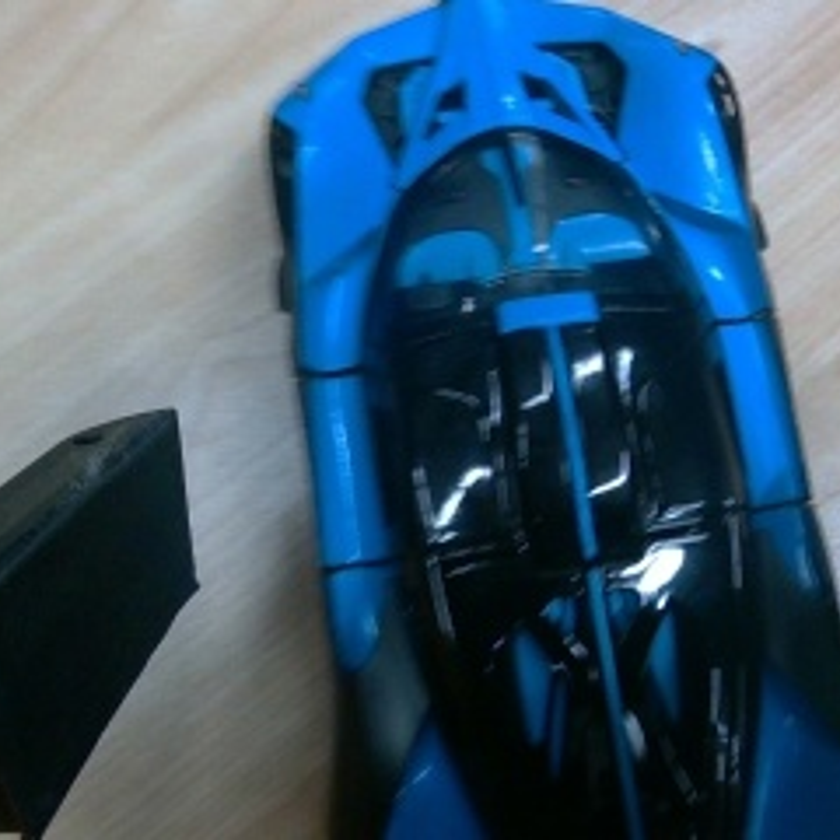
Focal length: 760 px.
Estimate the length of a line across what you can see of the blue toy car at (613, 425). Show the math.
Real size ≈ 6.1 cm
Edge pixels: (312, 457), (789, 407)
Apparent size = √((789 − 312)² + (457 − 407)²) = 480 px
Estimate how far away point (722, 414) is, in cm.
9.3
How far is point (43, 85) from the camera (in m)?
0.135
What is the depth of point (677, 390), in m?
0.092
